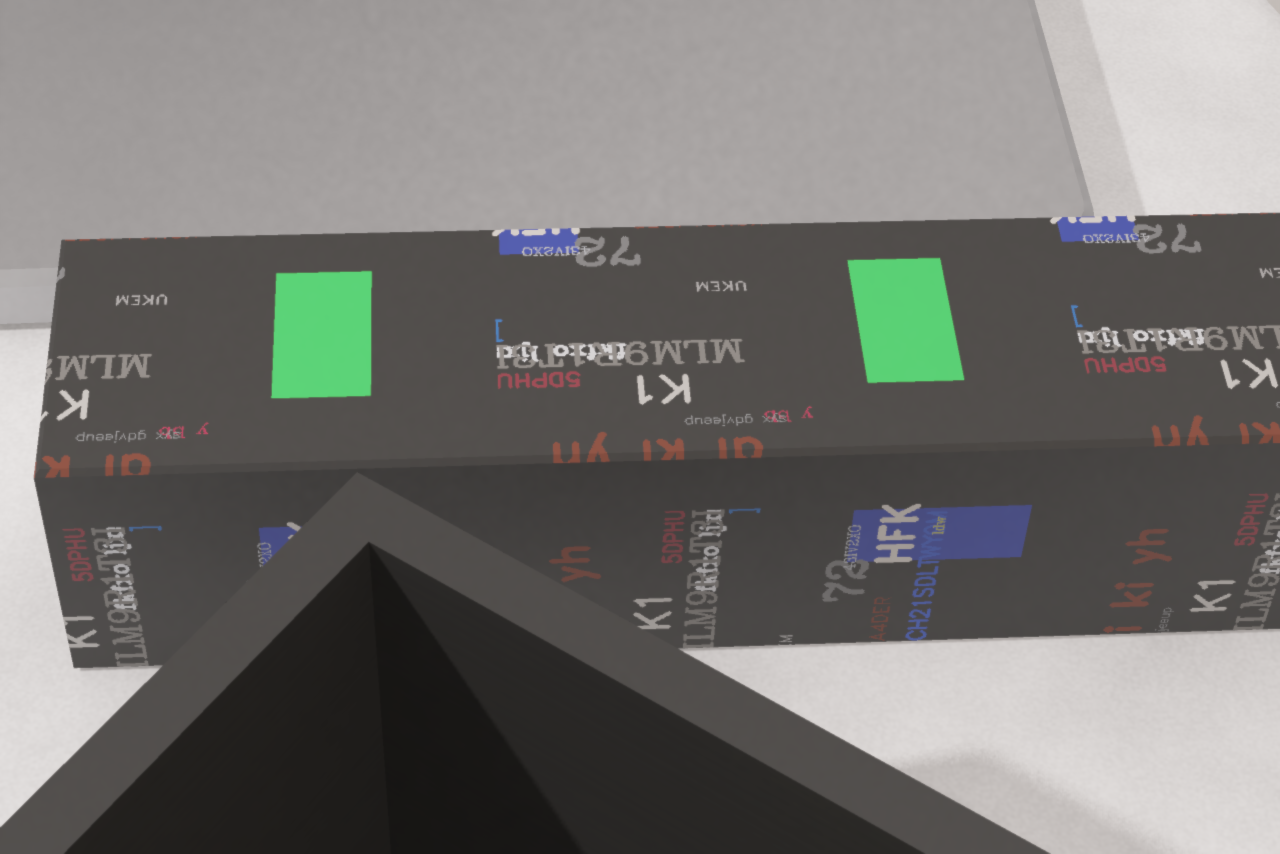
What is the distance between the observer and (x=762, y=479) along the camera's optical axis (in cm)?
35.7

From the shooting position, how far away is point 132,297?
0.369m

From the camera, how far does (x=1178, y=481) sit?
363 millimetres

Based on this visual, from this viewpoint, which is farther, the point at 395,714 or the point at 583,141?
the point at 583,141

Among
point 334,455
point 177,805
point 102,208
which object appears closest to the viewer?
point 177,805

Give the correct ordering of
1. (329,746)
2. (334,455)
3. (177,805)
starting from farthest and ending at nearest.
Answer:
1. (334,455)
2. (329,746)
3. (177,805)

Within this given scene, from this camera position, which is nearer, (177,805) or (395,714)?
(177,805)

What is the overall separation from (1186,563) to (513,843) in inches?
4.36

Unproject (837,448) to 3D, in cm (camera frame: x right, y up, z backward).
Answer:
(2.6, -0.3, -35.4)

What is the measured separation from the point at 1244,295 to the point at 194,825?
17.0 cm

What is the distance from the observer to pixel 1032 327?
370mm

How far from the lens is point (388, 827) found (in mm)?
341

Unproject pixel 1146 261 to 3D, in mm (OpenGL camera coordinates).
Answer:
(72, 24, -380)

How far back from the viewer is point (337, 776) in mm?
320

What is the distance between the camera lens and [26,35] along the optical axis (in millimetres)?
453

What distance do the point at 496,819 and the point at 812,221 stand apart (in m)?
0.140

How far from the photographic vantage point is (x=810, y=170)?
0.436 metres

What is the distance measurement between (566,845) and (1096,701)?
9.8 centimetres

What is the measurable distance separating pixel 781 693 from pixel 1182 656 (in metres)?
0.059

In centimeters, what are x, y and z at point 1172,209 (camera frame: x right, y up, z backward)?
(9.0, 3.7, -45.0)

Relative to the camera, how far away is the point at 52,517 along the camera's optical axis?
0.353 m

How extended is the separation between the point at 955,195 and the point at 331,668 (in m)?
0.168

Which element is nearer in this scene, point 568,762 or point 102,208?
point 568,762
